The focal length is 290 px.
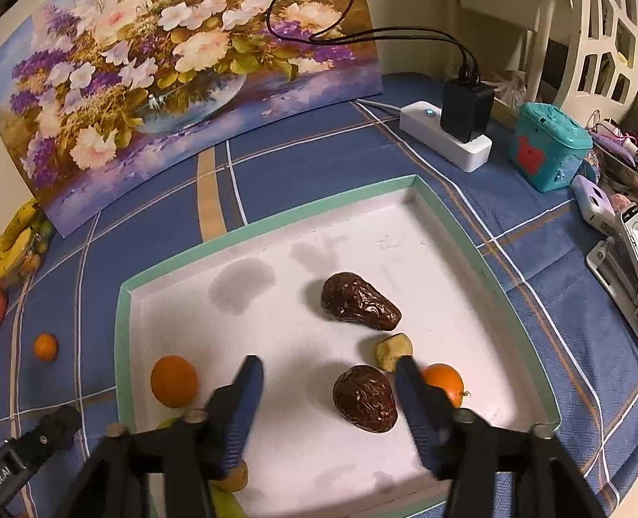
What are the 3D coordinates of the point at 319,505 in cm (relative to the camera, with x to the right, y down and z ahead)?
(-0.1, 15.5, 13.0)

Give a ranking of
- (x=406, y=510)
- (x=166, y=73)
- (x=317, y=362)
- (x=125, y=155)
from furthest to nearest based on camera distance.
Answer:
(x=125, y=155)
(x=166, y=73)
(x=317, y=362)
(x=406, y=510)

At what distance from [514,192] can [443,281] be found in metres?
0.152

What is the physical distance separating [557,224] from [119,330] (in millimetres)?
432

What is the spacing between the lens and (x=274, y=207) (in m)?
0.270

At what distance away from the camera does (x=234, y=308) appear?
0.219 metres

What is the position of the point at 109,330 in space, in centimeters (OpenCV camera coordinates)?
(-21.8, 6.7, 22.8)

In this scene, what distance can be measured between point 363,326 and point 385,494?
4.69 inches

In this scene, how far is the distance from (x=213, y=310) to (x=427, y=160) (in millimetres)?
268

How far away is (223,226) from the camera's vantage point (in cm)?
26.5

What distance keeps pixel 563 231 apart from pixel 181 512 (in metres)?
0.344

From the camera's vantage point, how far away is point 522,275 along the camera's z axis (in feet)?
0.649

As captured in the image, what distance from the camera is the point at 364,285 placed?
183mm

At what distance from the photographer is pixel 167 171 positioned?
36.0cm

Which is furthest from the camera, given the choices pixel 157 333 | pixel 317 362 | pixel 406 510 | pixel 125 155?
pixel 125 155

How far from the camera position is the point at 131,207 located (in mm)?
329

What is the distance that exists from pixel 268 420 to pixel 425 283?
0.500 feet

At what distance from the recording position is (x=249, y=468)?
5.86 inches

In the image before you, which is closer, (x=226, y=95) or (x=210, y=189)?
(x=210, y=189)

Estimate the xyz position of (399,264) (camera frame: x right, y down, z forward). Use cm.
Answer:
(6.4, 0.4, 21.9)

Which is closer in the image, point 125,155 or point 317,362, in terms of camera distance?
point 317,362

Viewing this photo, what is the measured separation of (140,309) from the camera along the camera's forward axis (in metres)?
0.231

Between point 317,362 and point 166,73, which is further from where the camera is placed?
point 166,73
